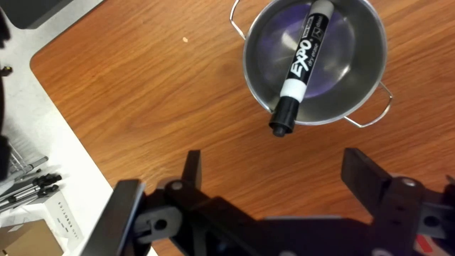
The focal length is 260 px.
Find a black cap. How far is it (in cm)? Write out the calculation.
Position in the image: (282, 123)
Opposite edges: (278, 136), (289, 96)
Span in pixels = sqrt((289 - 278)^2 + (136 - 96)^2) = 41 px
True span ≈ 3.1 cm
Distance from the camera = focal length * true span / span in pixels = 260 * 3.1 / 41 = 19.7 cm
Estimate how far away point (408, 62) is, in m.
0.23
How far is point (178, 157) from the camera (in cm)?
31.5
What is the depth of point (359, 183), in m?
0.14
